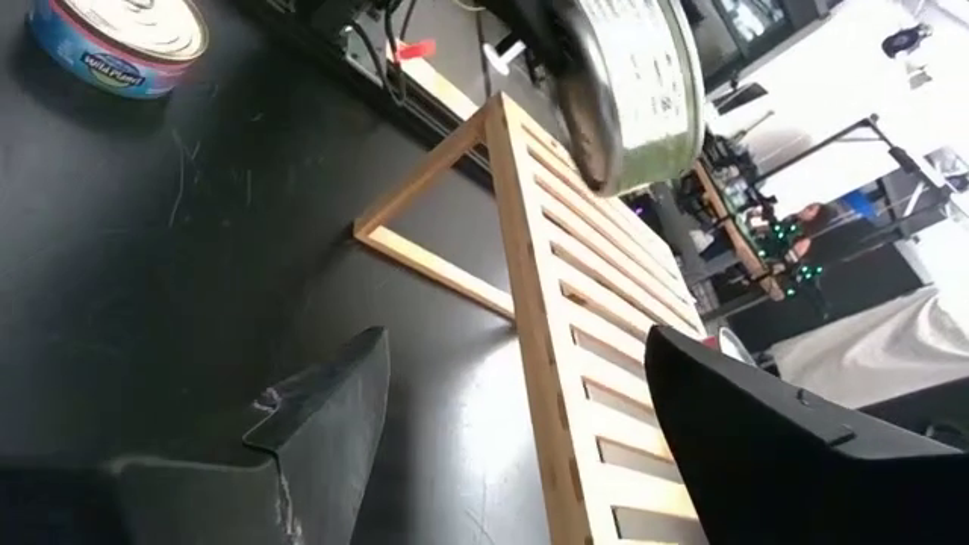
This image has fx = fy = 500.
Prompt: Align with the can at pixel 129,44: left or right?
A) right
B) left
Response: B

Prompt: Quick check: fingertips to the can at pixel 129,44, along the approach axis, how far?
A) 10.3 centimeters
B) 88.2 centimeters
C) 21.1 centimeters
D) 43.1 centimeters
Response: C

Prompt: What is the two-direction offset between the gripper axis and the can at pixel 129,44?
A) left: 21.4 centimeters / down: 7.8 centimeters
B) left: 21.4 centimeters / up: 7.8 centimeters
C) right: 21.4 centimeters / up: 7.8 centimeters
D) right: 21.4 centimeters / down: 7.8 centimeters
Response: B

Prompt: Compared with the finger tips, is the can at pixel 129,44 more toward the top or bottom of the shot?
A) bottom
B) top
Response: B

